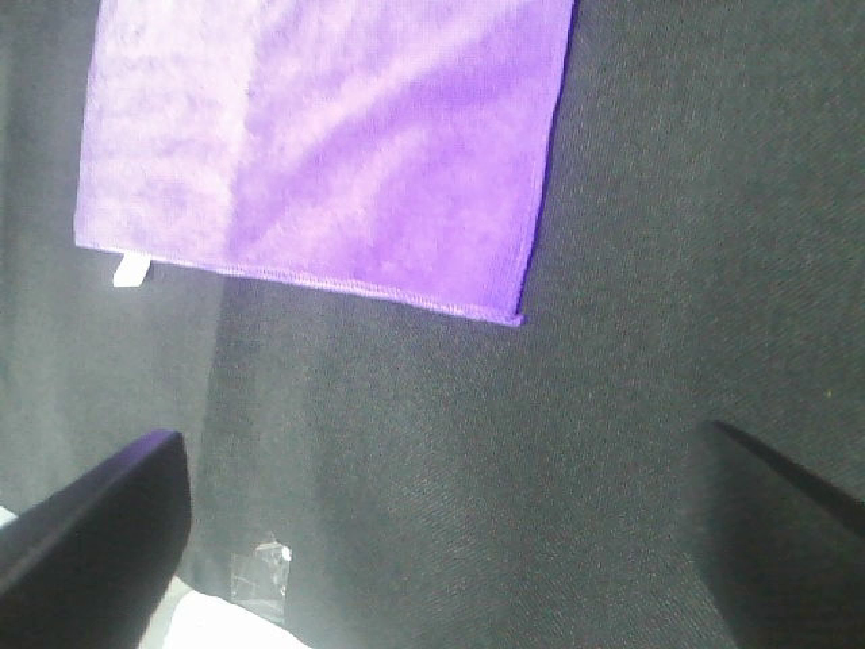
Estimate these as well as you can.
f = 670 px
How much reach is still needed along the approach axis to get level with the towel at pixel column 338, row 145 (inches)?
Approximately 9.1 in
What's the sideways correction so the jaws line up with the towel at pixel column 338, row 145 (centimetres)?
Left 4.1 cm
